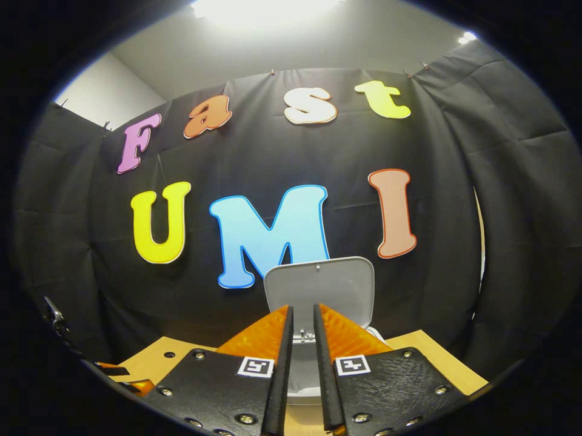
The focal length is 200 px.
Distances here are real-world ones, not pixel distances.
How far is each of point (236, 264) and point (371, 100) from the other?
2.657ft

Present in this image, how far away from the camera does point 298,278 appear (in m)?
0.306

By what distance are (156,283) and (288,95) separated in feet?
3.102

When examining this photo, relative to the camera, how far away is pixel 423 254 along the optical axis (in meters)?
0.519

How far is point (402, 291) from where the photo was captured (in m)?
0.517

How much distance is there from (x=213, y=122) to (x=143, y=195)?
411 millimetres

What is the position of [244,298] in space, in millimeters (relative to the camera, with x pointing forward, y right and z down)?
(530, -144, 276)

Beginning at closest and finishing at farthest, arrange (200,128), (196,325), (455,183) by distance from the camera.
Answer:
(455,183) < (196,325) < (200,128)

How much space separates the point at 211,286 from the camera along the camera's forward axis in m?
0.539

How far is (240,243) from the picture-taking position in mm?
527

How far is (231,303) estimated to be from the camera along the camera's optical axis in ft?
1.750

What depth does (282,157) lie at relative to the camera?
1.832 ft

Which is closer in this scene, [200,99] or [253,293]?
[253,293]

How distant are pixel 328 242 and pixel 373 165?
299 mm

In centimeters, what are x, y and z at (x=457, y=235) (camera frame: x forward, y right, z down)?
(47.4, 56.7, 6.4)

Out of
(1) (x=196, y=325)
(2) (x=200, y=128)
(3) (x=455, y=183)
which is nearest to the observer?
(3) (x=455, y=183)

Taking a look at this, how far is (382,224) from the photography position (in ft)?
1.702

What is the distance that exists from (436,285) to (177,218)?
92.2 centimetres

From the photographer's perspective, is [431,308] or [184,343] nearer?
[431,308]

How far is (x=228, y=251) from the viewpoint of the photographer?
530 mm

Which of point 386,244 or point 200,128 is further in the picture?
point 200,128

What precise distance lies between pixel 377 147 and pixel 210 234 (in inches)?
24.15

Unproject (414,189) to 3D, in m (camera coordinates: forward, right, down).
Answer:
(0.527, 0.399, -0.107)
